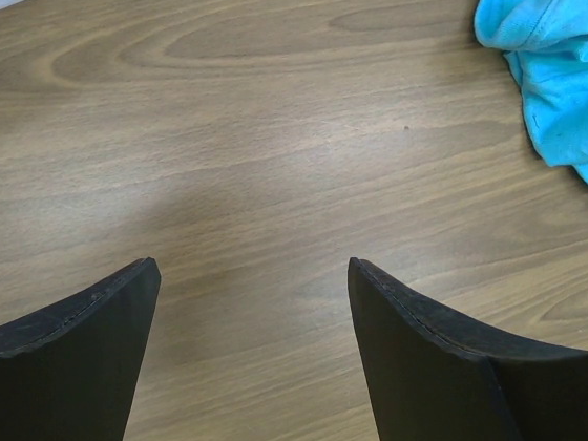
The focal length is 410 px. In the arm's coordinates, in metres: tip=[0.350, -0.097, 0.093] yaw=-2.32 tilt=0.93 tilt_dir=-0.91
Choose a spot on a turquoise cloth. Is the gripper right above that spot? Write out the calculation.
Turquoise cloth: pixel (540, 11)
Spot straight below the gripper: (228, 255)
Error right in the image ≈ 0.157 m
Error up in the image ≈ 0.126 m
Image right, in the arm's axes = (cos(yaw), sin(yaw)) = (cos(-2.32), sin(-2.32)) = (-0.681, -0.732)
Image up, in the arm's axes = (-sin(yaw), cos(yaw)) = (0.732, -0.681)
Move = error right * image right + error up * image up = 0.157 * (-0.681, -0.732) + 0.126 * (0.732, -0.681) = (-0.015, -0.201) m
Target = tip + move = (0.350, -0.097) + (-0.015, -0.201) = (0.335, -0.298) m
Distance to move = sqrt((-0.015)^2 + (-0.201)^2) = 0.202 m
Lined up (within 0.02 m)? 0.202 >= 0.02, so no
